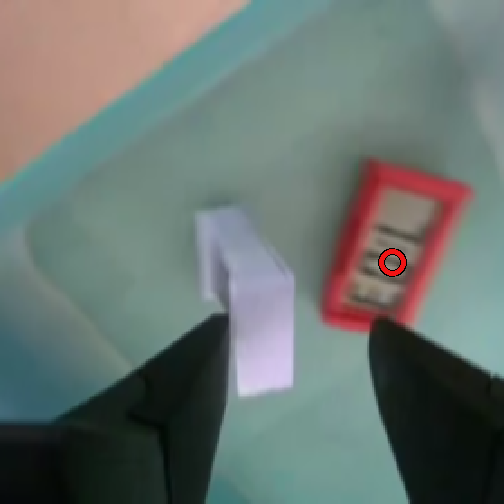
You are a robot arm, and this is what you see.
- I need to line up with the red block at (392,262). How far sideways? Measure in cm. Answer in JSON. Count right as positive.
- {"right_cm": 4}
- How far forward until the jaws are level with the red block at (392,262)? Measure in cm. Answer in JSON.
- {"answer_cm": 6}
